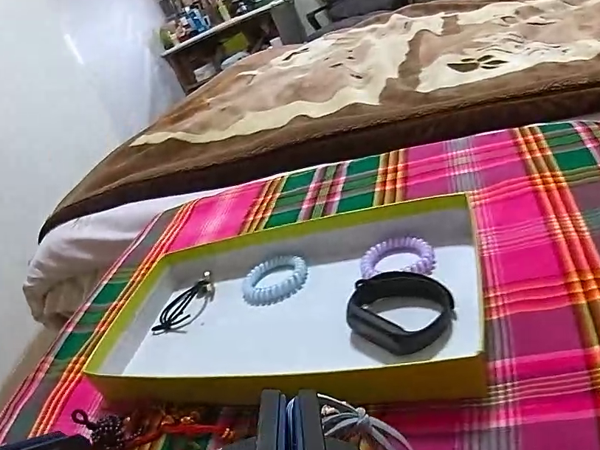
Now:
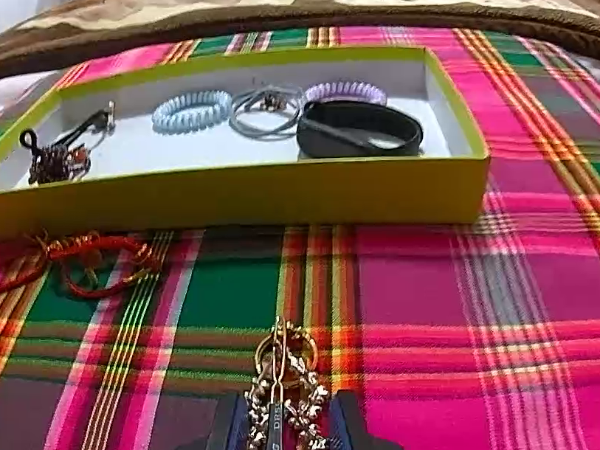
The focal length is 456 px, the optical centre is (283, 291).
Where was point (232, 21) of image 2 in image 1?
[319, 140]
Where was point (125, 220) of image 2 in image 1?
[219, 398]
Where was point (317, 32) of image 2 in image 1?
[388, 161]
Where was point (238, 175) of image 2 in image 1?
[288, 379]
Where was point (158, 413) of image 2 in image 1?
out of view
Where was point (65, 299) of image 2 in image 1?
out of view
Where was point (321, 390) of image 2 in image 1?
out of view
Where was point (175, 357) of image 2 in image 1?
out of view
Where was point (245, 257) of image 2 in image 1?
hidden
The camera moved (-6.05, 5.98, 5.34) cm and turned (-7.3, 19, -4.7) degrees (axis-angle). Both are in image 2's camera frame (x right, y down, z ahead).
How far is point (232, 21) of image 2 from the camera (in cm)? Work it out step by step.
In image 1: (319, 140)
Lens distortion: too large to triangulate
Depth by eye ≈ 52.2 cm
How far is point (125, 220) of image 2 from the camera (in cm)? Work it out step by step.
In image 1: (219, 398)
Lens distortion: too large to triangulate
Depth by eye ≈ 20.1 cm
